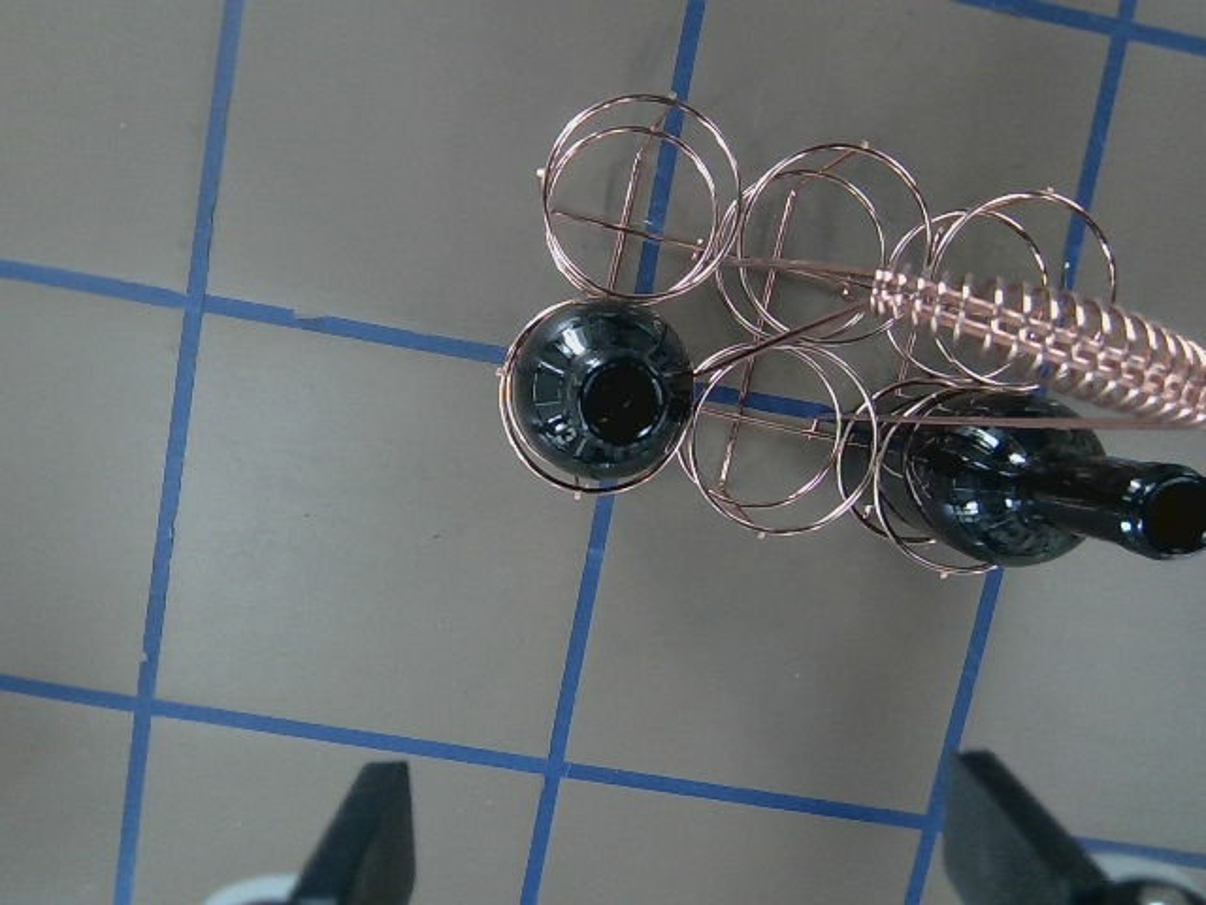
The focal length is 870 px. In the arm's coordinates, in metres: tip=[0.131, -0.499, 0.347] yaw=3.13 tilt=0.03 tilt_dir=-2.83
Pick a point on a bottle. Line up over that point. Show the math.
Bottle: at (605, 387)
Going straight down, the gripper lands at: (610, 503)
Gap right in the picture ≈ -0.010 m
Gap up in the picture ≈ 0.071 m
Picture right, in the arm's axes = (cos(yaw), sin(yaw)) = (cos(3.13), sin(3.13)) = (-1.000, 0.012)
Picture up, in the arm's axes = (-sin(yaw), cos(yaw)) = (-0.012, -1.000)
Move = gap right · picture right + gap up · picture up = -0.010 · (-1.000, 0.012) + 0.071 · (-0.012, -1.000) = (0.009, -0.071) m
Target = tip + move = (0.131, -0.499) + (0.009, -0.071) = (0.140, -0.570) m
Distance to move = √(0.009² + (-0.071)²) = 0.072 m
Lined up before the move (within 0.02 m)? 0.072 ≥ 0.02, so no
